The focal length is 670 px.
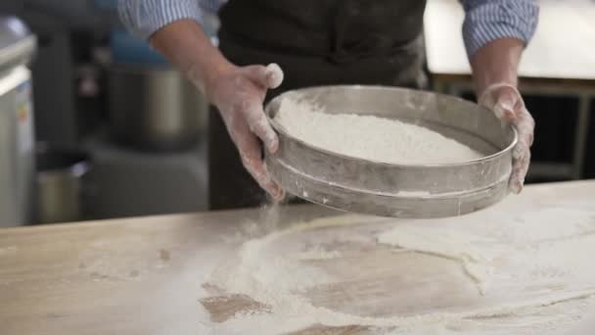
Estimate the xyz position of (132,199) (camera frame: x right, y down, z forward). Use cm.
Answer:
(-74, 14, 299)

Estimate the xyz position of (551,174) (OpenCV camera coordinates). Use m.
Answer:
(0.99, 0.03, 2.62)

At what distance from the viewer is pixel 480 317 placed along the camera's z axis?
3.20ft

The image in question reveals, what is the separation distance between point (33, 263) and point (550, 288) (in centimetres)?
82

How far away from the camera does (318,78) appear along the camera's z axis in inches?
56.4

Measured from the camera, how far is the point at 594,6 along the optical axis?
327 cm

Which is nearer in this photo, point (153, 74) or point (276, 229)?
point (276, 229)

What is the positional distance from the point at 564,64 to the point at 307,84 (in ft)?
3.93

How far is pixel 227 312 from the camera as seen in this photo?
3.13 feet

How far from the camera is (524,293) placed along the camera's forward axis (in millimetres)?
1044

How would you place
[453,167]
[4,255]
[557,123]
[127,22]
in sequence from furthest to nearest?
[557,123] > [127,22] > [4,255] > [453,167]

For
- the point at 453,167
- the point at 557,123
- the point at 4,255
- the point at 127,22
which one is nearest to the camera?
the point at 453,167

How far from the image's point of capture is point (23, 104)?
89.4 inches

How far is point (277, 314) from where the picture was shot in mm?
958

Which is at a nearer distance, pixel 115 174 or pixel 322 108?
pixel 322 108

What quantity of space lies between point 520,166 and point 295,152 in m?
0.35

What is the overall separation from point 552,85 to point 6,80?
68.6 inches

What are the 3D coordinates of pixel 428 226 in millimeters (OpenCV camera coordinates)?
(244, 111, 1252)

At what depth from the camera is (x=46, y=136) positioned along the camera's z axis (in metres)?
3.24

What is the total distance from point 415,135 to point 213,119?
24.5 inches

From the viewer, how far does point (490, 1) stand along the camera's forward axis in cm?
141

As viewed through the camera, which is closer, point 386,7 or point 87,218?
point 386,7

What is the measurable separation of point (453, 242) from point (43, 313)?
2.26ft
